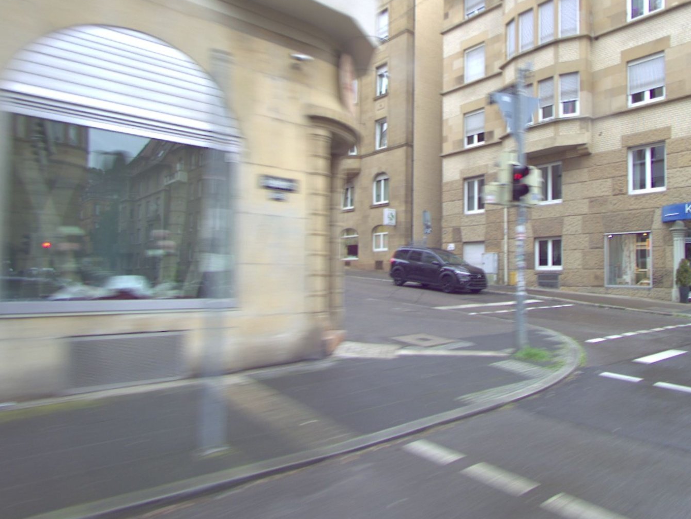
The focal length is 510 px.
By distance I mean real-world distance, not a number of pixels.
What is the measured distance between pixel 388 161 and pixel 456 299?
15.5m

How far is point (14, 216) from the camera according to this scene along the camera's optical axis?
17.8 ft

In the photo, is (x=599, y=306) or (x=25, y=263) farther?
(x=599, y=306)

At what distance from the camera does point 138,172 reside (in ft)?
20.3

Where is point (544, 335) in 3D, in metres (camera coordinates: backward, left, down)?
(-9.25, -3.69, 1.35)

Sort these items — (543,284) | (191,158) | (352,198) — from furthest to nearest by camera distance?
(352,198)
(543,284)
(191,158)

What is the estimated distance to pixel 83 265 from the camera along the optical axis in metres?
5.45

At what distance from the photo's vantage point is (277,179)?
22.0 feet

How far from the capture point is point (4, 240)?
5374mm

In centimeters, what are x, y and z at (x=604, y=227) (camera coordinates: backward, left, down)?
(-1970, -1032, -120)

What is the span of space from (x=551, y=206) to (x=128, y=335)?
1970 centimetres

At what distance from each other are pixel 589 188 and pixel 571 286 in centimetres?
396

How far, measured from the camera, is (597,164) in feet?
65.4

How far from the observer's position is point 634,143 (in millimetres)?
18817

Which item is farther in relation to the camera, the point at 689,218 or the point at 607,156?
the point at 607,156

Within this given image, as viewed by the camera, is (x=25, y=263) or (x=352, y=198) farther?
(x=352, y=198)

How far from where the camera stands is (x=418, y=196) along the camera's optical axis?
29908 millimetres

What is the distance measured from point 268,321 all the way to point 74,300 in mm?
2150

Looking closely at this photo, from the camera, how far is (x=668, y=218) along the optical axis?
1761 centimetres

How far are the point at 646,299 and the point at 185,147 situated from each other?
16769mm

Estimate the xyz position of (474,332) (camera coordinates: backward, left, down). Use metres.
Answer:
(-9.39, -2.40, 1.30)

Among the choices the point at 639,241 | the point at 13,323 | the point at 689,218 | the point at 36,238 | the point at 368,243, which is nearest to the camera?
the point at 13,323

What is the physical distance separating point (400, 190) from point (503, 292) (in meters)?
12.0
